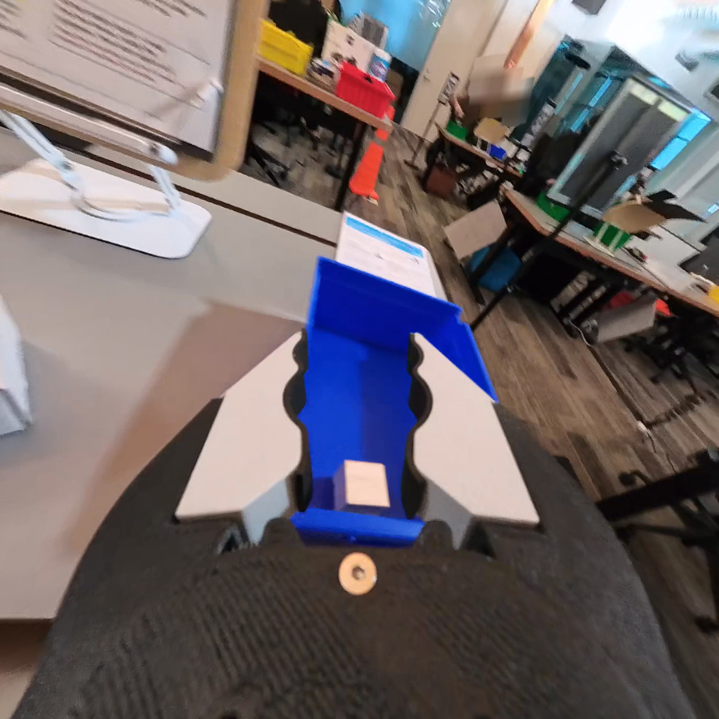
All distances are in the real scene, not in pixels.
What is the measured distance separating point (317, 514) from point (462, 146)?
173.11 inches

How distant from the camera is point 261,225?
574 millimetres

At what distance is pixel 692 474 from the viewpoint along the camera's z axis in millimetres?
1110

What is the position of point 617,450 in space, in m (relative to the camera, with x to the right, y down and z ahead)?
(1.557, 0.550, 1.855)

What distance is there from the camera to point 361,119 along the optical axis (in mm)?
1501

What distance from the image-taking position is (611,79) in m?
4.978

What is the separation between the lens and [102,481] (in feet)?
0.785

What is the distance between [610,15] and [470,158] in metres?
3.552

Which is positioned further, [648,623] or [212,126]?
[212,126]

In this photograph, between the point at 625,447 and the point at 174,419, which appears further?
the point at 625,447

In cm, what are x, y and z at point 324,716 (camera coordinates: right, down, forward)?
(-0.4, 4.3, 3.7)

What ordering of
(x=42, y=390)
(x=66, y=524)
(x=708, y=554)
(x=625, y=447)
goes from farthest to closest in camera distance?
(x=625, y=447) → (x=708, y=554) → (x=42, y=390) → (x=66, y=524)

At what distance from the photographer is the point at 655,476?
1.827 m

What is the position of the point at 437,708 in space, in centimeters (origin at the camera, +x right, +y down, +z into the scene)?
(1.0, 4.3, 3.7)

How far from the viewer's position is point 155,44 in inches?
11.53

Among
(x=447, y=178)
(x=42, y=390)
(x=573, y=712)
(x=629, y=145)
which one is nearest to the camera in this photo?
(x=573, y=712)

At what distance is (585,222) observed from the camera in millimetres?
2455

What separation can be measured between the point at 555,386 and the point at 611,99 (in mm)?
1638

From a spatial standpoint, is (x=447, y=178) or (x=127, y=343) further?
(x=447, y=178)

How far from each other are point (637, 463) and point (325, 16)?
326.2 cm

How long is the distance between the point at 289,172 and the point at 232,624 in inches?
123.10

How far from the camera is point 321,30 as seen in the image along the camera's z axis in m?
1.818

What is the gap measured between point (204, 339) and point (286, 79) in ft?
5.183
